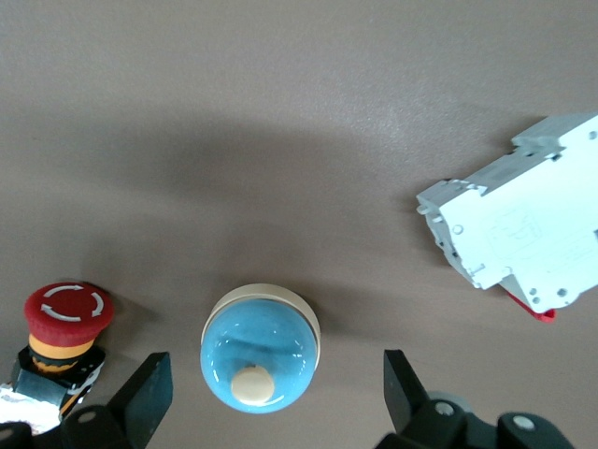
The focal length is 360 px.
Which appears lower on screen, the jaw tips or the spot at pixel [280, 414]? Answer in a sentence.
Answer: In the camera image, the spot at pixel [280, 414] appears lower than the jaw tips.
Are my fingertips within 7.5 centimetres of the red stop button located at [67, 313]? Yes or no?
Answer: no
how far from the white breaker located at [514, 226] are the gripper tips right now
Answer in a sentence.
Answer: The gap from the gripper tips to the white breaker located at [514, 226] is around 116 millimetres.
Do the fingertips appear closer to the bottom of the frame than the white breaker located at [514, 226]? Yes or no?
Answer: Yes.
